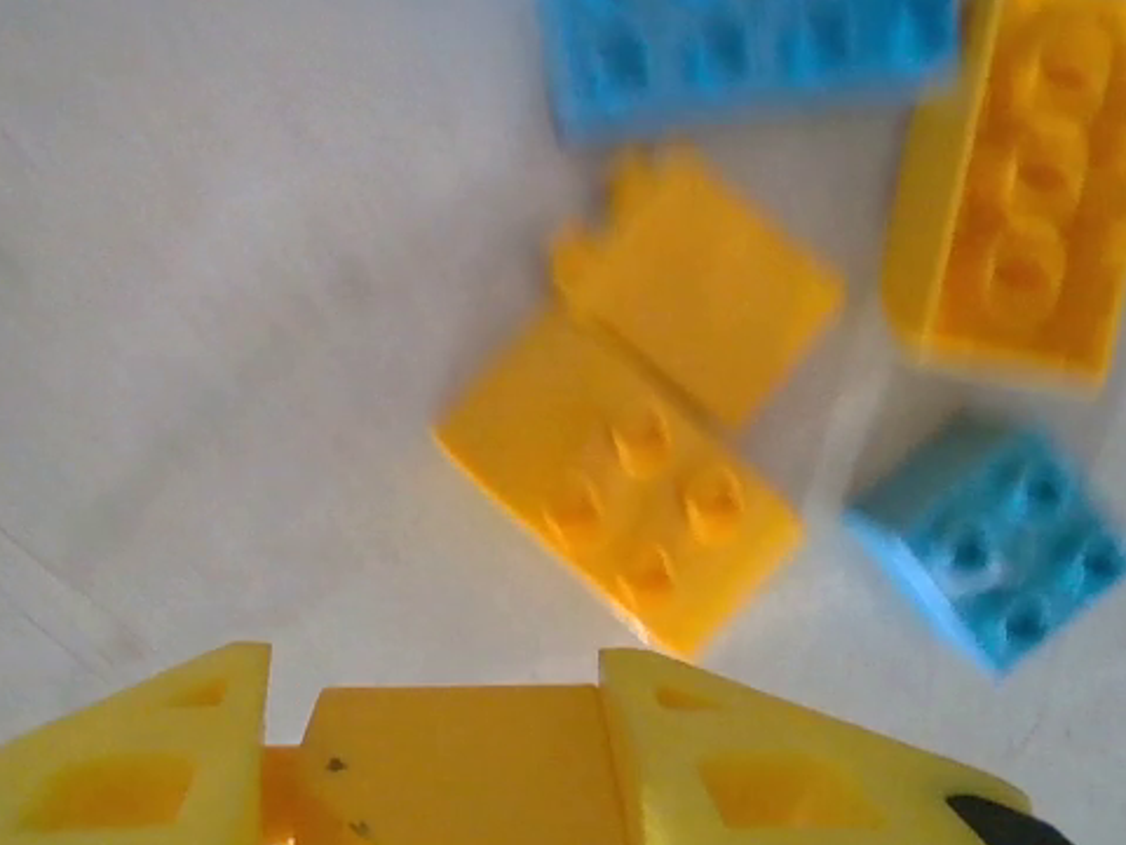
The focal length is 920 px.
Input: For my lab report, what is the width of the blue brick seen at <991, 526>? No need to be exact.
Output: 3 centimetres.
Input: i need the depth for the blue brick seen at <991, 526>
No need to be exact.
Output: 15 centimetres.
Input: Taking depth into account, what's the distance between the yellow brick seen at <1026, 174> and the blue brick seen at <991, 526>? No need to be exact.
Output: 6 centimetres.
